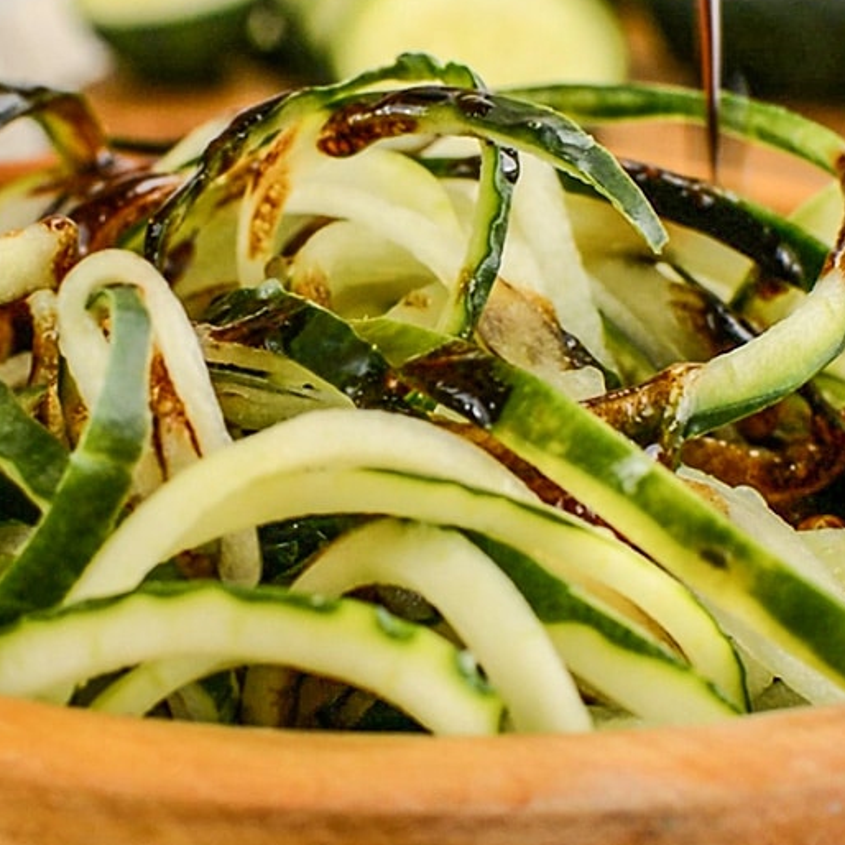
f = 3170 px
Distance, the spot at pixel column 38, row 28 to the cut cucumber half at column 477, row 17?
Answer: Around 0.081 m.
Give the 3D distance separating the spot at pixel column 474, row 561 and the spot at pixel column 137, row 678.
Answer: About 0.026 m, straight-line.
How far from the camera would you say the cut cucumber half at column 477, row 17 is?
Answer: Close to 0.523 m.
